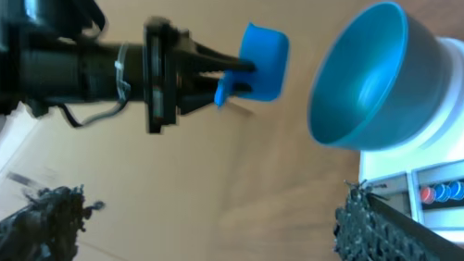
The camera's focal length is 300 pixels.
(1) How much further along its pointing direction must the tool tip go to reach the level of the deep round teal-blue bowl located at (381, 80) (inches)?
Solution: 10.7 in
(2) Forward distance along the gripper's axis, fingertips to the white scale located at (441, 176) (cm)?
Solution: 13.6 cm
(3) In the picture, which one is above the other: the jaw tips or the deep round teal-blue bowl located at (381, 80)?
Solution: the deep round teal-blue bowl located at (381, 80)
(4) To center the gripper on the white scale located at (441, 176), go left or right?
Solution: right
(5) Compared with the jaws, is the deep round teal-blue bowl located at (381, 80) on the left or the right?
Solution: right
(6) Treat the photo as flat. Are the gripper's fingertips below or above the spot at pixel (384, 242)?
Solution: above
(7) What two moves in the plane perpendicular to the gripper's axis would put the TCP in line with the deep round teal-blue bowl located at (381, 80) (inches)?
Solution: right by 8.0 in; down by 2.7 in
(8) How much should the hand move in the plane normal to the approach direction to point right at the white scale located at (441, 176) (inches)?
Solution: right by 7.7 in; down by 4.1 in
